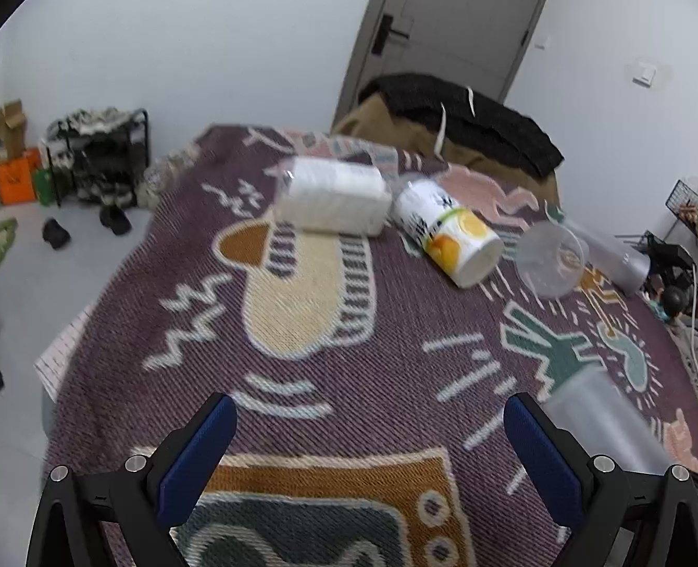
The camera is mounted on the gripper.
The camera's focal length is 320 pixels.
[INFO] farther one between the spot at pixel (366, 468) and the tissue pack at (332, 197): The tissue pack at (332, 197).
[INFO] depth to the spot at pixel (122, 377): 5.7 inches.
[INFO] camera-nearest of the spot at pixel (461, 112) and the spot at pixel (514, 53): The spot at pixel (461, 112).
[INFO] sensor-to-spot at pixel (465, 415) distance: 7.7 inches.
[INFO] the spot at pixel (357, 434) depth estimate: 6.8 inches.
